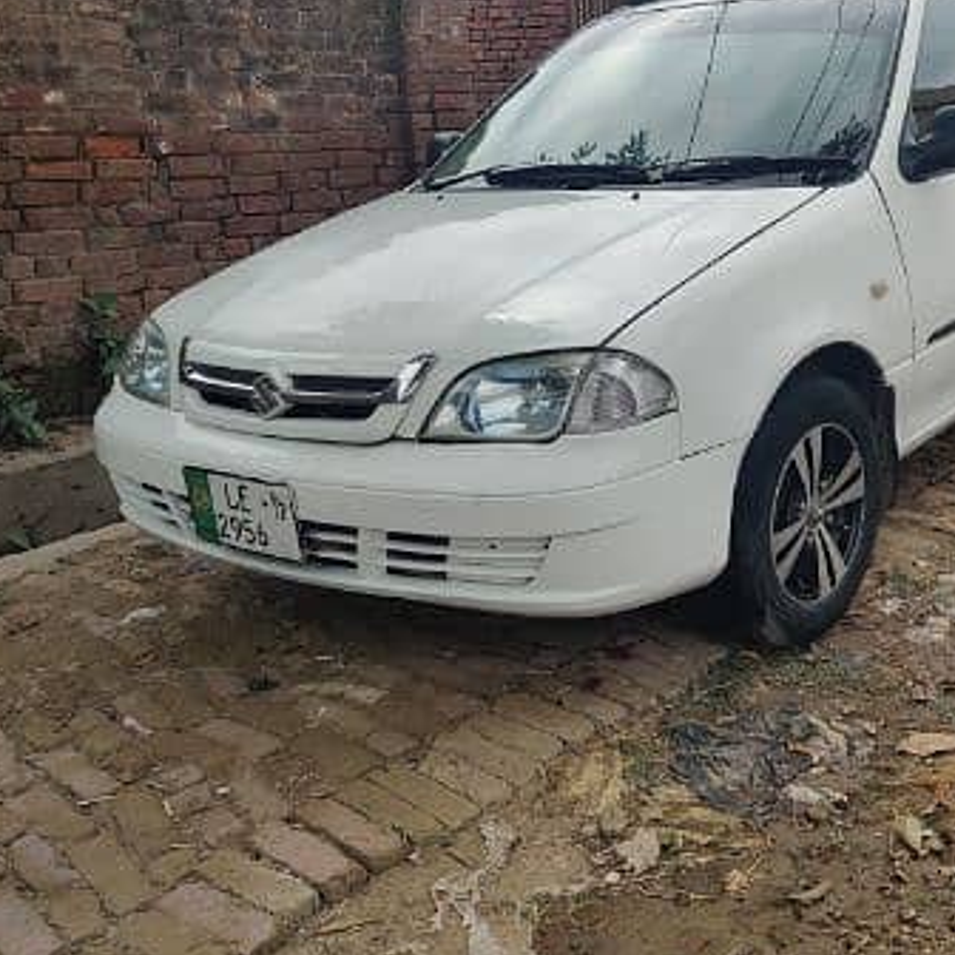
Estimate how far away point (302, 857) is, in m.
2.389
